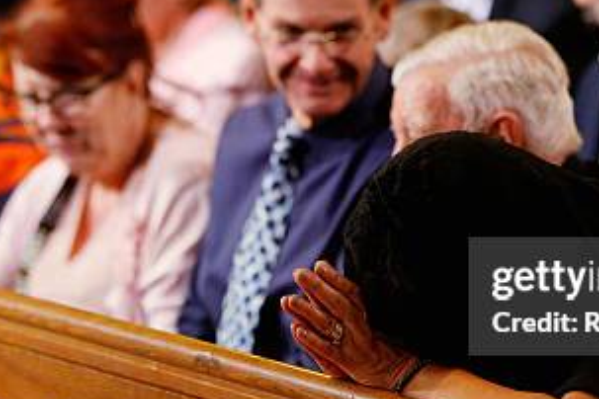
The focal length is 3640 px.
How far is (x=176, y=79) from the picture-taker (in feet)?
30.3

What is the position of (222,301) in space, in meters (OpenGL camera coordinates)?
(-0.14, -0.19, -6.62)

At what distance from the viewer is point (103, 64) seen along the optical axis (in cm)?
686

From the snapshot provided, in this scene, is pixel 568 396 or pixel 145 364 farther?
pixel 145 364

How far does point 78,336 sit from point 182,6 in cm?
412

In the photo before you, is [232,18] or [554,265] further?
[232,18]

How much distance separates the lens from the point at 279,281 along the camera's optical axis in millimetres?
6273

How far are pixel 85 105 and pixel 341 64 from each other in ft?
1.97

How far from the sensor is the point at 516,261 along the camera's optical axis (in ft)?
14.5

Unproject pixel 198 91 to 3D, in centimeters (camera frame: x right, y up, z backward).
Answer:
(-25, 27, -900)

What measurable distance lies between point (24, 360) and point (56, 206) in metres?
1.52

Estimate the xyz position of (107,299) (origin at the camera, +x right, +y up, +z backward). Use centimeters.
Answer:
(-36, -19, -689)

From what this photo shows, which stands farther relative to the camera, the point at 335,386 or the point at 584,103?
the point at 584,103

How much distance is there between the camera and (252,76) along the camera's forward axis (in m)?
9.03

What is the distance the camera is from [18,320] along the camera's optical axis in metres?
5.71

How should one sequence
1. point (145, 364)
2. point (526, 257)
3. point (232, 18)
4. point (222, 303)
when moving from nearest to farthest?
point (526, 257) → point (145, 364) → point (222, 303) → point (232, 18)

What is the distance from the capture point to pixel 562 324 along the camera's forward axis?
456cm

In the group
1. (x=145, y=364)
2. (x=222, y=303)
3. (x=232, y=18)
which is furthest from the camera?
(x=232, y=18)

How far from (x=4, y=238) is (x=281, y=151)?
92 centimetres

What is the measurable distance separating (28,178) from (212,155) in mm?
543

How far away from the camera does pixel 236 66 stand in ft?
29.7

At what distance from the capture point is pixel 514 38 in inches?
214

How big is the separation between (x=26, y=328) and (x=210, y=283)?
3.49 ft
